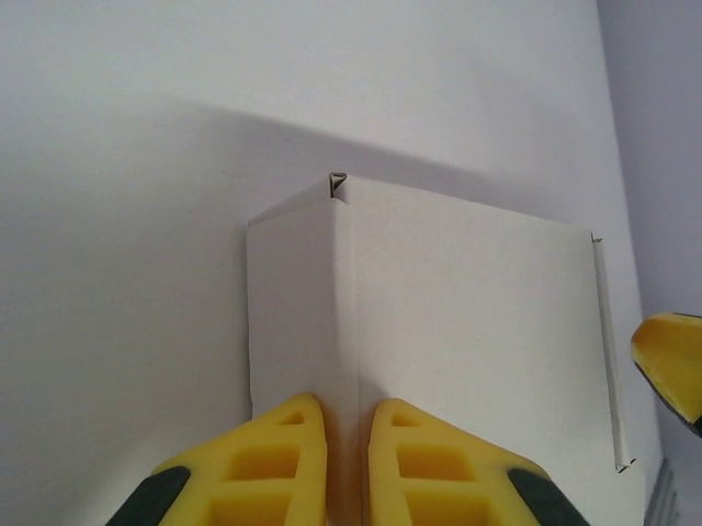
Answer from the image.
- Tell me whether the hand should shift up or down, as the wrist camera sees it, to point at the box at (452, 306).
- Head up to aim at the box.
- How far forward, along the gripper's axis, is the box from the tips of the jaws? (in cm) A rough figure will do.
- I'd say 3 centimetres.
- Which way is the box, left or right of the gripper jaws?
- Right, as far as I can tell.
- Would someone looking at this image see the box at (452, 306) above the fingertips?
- Yes.
